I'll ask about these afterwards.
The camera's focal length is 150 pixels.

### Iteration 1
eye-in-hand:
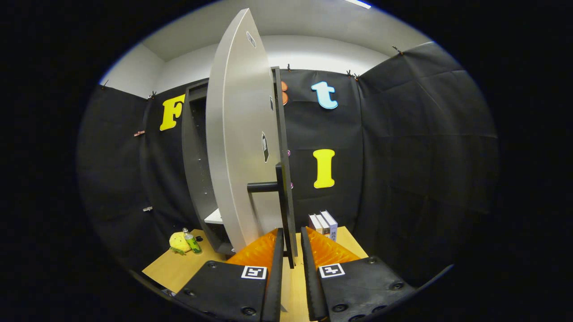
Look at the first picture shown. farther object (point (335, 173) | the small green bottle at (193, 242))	point (335, 173)
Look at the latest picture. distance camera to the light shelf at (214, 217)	487 mm

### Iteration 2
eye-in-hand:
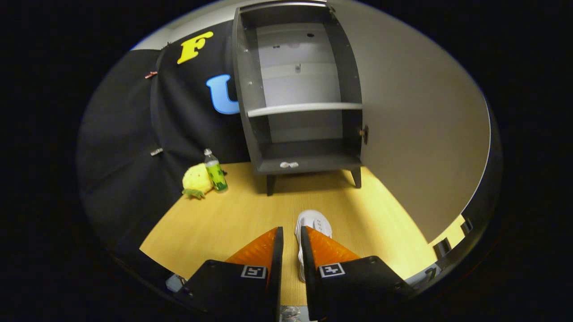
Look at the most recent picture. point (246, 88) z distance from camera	367 mm

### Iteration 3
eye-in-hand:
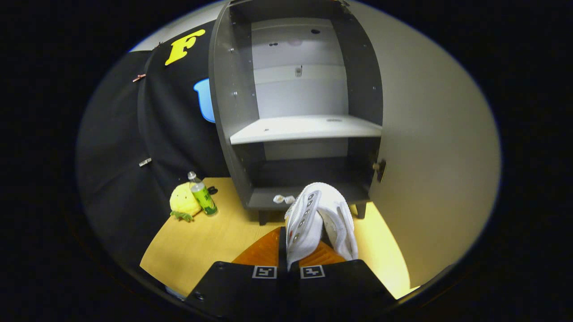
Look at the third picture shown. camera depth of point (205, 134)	602 mm

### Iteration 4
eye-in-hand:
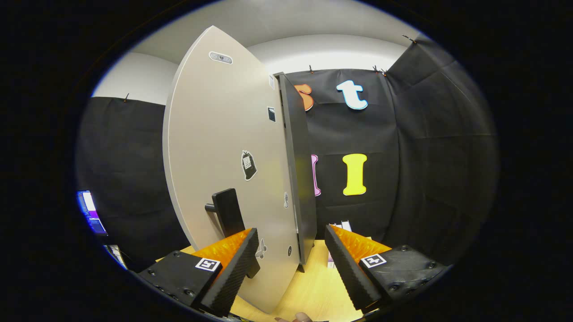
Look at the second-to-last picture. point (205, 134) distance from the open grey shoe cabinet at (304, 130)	542 mm
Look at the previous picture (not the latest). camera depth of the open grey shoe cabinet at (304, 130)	288 mm
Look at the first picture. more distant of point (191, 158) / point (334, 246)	point (191, 158)
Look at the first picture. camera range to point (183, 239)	573 mm
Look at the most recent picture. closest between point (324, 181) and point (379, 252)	point (379, 252)
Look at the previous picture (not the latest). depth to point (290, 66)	403 mm
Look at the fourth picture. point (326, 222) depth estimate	884 mm
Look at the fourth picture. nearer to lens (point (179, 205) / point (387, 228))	point (179, 205)
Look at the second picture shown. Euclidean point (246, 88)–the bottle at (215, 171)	366 mm
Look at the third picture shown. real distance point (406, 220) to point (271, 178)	402 mm
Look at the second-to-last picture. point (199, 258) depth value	296 mm
